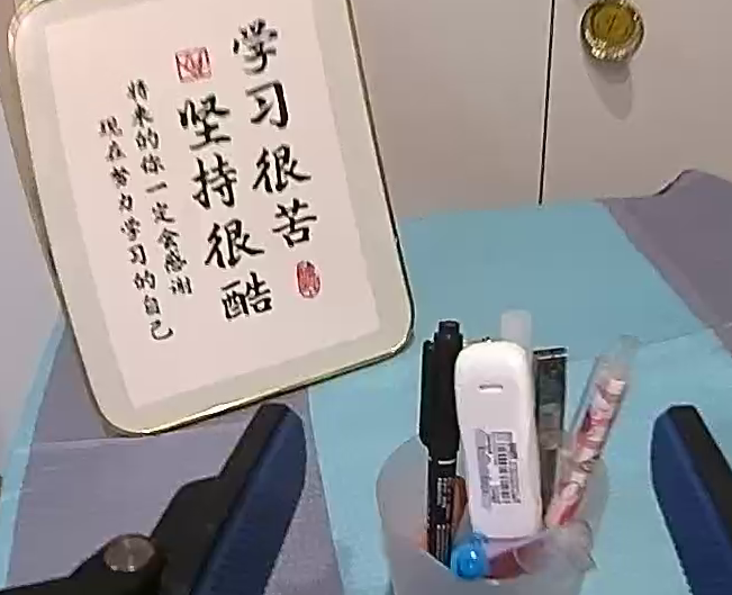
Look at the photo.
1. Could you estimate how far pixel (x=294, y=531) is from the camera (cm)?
31.4
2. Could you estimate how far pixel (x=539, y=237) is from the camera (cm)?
50.3
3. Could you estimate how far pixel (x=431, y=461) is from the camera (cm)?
23.0
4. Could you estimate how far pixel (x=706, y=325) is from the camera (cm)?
40.4
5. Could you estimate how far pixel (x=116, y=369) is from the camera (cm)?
35.5
